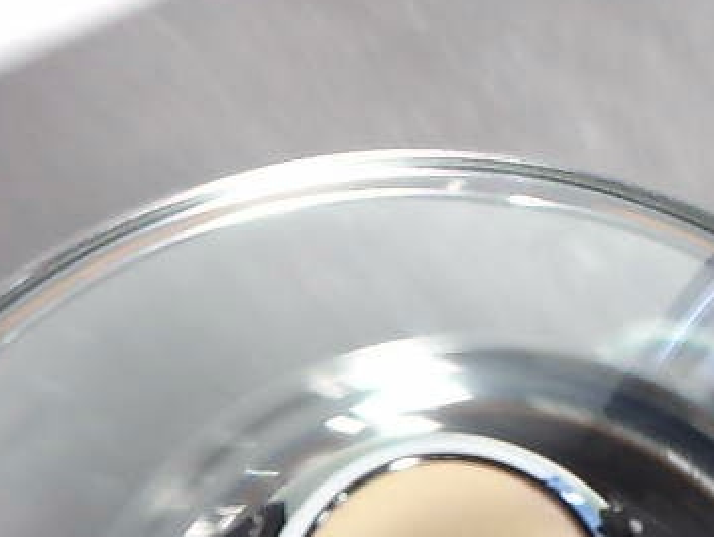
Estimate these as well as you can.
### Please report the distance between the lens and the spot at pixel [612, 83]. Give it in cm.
58.8 cm

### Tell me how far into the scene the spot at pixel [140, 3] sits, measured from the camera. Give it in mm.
660 mm

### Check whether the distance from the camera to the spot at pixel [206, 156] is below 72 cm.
yep

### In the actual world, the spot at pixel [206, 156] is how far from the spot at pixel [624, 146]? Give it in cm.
25.3 cm

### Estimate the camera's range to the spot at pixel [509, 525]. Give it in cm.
10.5 cm

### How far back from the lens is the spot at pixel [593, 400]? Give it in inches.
7.6 in

